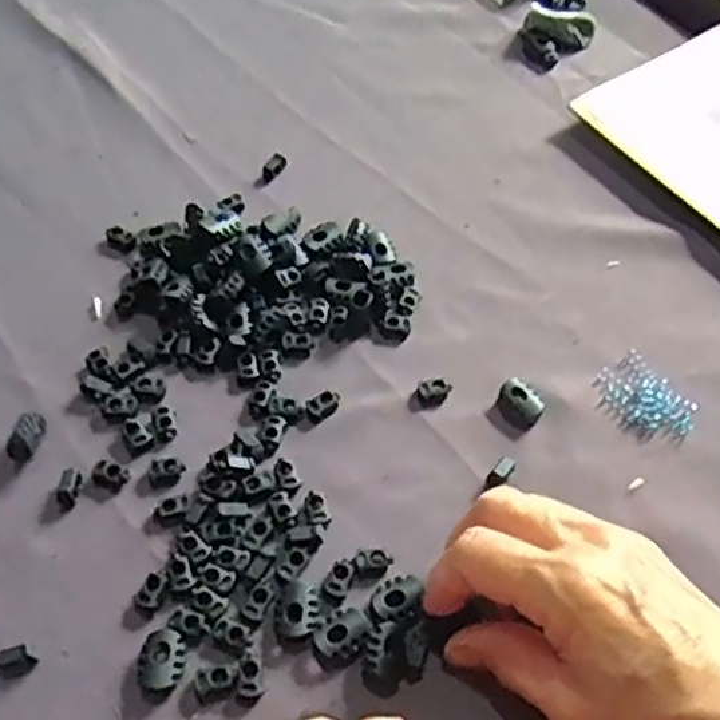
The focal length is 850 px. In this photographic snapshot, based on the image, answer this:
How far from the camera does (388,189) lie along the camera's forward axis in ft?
1.532

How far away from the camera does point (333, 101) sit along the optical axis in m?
0.514

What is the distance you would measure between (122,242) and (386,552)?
21.3 cm

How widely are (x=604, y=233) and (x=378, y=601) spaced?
24.0cm

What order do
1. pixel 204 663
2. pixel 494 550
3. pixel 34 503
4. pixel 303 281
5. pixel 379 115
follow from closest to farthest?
pixel 494 550 → pixel 204 663 → pixel 34 503 → pixel 303 281 → pixel 379 115

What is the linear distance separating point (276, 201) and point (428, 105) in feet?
0.408

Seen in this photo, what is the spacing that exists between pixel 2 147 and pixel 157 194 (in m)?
0.095

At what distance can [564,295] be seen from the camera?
17.01 inches

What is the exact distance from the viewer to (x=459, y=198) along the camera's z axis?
0.468 metres

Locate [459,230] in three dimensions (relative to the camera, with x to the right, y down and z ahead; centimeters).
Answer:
(5.4, -6.9, 45.4)

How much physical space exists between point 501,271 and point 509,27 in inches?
8.38

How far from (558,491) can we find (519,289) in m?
0.112

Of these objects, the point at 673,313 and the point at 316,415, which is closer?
the point at 316,415

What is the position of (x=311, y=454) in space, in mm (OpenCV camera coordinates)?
(-21, 41, 374)

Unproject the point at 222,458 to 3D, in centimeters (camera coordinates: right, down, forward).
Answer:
(-5.9, 4.2, 36.8)

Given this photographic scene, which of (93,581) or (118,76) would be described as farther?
(118,76)

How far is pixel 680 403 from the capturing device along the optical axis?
1.275ft

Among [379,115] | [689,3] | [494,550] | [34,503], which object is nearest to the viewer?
[494,550]

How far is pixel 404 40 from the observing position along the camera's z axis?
1.802 ft

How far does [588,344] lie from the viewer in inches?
16.27

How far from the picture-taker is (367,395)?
0.394 meters

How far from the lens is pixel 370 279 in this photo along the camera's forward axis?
16.44 inches

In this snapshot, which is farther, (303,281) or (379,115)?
(379,115)
